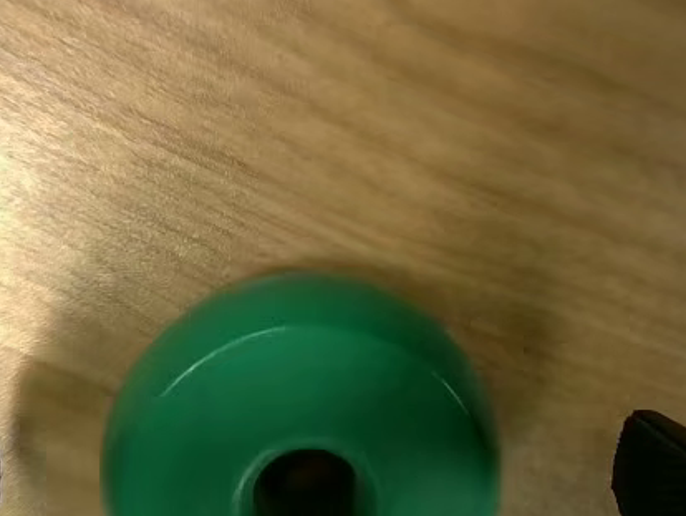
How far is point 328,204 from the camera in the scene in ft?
0.334

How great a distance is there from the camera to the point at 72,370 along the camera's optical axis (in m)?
0.102

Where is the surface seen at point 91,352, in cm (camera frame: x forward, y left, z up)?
(10.1, 4.0, -1.5)

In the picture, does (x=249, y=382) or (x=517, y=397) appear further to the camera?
(x=517, y=397)

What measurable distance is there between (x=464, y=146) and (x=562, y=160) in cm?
1.6

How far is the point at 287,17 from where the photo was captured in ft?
0.315

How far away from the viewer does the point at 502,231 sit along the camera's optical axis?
10.6cm

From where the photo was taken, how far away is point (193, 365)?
85 millimetres

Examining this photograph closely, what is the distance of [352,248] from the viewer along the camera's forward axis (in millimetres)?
103

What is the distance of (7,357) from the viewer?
0.328ft

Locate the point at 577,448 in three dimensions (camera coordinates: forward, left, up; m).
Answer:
(0.114, -0.040, -0.032)

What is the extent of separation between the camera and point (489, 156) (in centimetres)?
10.4

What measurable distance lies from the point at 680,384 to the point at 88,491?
10.1cm

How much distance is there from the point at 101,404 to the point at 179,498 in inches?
0.99

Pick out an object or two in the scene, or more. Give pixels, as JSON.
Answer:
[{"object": "dark green ring", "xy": [171, 478]}]

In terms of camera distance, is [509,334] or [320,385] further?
[509,334]

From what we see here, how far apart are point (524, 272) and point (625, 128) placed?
0.028 m

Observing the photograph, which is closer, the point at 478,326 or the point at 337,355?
the point at 337,355
